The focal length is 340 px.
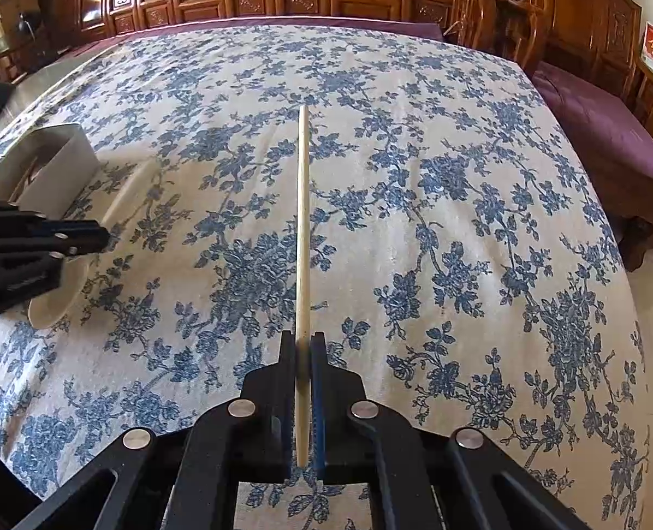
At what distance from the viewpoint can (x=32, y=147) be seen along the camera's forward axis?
271 millimetres

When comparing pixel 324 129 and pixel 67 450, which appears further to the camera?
pixel 324 129

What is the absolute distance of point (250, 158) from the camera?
0.29 m

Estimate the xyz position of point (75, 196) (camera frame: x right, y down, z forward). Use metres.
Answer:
(-0.252, -0.069, 0.265)

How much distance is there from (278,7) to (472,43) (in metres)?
0.83

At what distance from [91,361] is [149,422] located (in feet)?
0.21

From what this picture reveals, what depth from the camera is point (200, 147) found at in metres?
0.30

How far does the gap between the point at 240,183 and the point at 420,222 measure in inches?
5.95

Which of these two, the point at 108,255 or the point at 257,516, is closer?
the point at 257,516

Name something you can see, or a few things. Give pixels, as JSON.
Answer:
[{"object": "spoon", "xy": [56, 296]}, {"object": "purple-cushioned bench", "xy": [605, 127]}, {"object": "pale chopstick", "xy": [303, 220]}]

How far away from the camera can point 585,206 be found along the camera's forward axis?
274mm

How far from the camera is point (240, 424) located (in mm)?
72

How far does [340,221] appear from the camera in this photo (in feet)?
0.82

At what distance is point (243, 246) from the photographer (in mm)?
234

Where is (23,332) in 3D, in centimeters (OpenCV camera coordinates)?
(-23.9, 5.5, 18.2)

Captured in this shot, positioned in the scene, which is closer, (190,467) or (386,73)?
(190,467)

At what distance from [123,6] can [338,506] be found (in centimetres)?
194.5

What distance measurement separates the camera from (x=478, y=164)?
29.8cm
